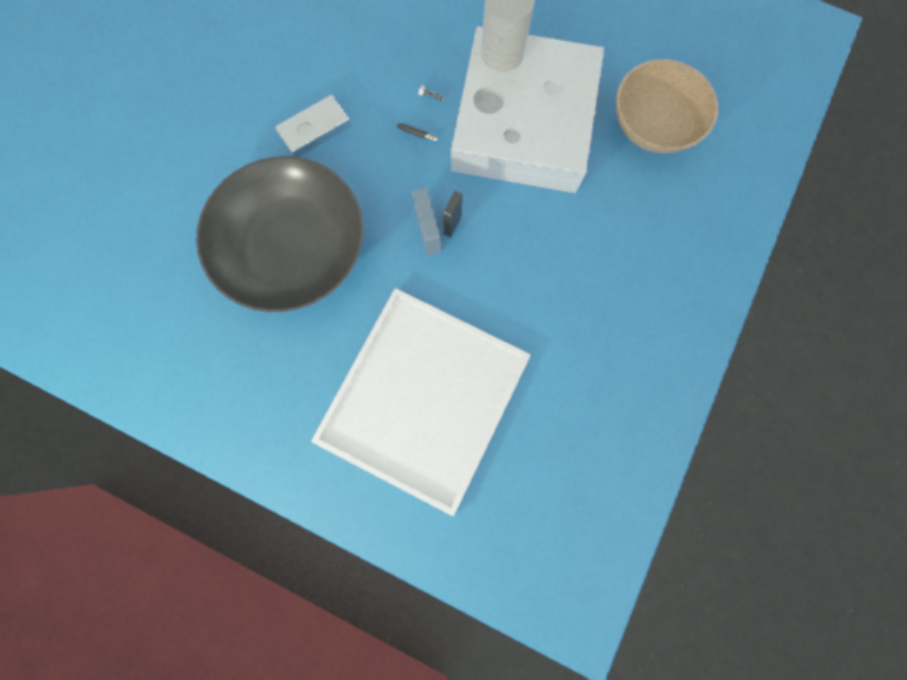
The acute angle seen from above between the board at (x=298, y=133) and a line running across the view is 34 degrees.
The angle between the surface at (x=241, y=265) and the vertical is 59 degrees.
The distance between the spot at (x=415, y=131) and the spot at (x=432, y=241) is 0.146 meters.
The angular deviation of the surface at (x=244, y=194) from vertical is 47 degrees.
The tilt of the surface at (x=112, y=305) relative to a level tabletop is 0 degrees.
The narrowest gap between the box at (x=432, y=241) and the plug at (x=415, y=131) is 0.077 meters.
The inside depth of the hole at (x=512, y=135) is 0.009 meters.
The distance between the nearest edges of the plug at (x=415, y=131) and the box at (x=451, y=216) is 0.089 meters.
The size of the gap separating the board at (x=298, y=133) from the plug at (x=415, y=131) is 0.052 meters.
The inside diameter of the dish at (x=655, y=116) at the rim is 0.103 meters.
